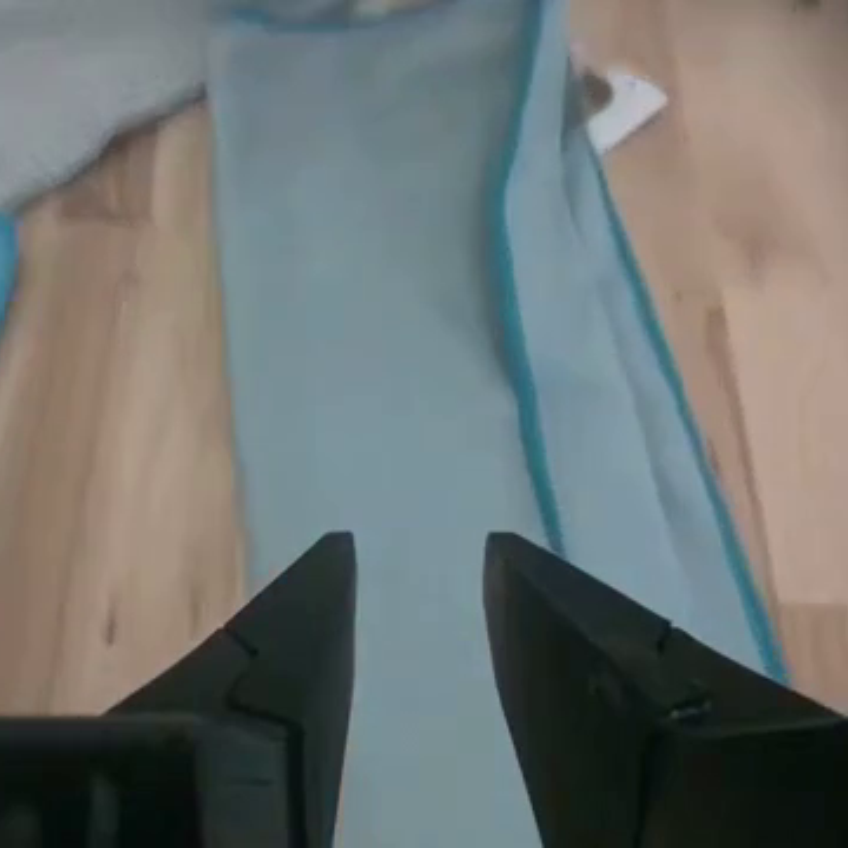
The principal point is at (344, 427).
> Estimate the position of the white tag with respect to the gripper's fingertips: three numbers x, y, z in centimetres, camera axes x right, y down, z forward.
11.6, -16.2, 22.1
